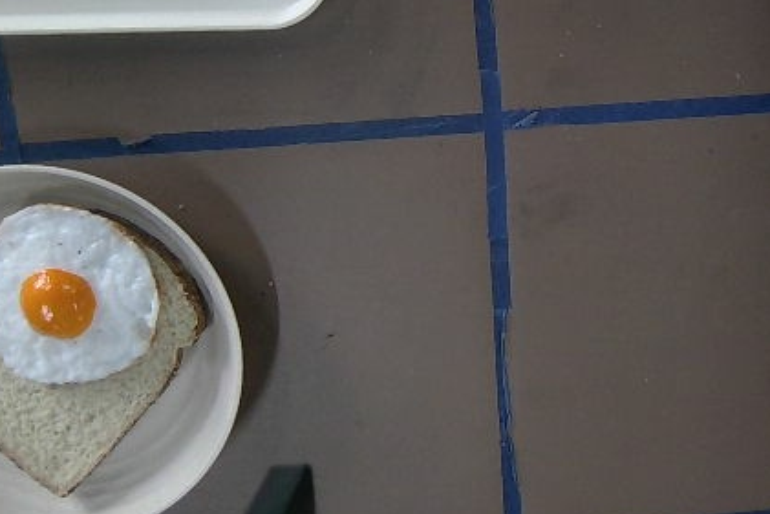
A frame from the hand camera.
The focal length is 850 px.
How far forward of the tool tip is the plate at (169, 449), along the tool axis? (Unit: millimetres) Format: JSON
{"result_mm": 284}
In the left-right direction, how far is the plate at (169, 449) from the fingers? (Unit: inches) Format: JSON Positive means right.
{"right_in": -7.6}
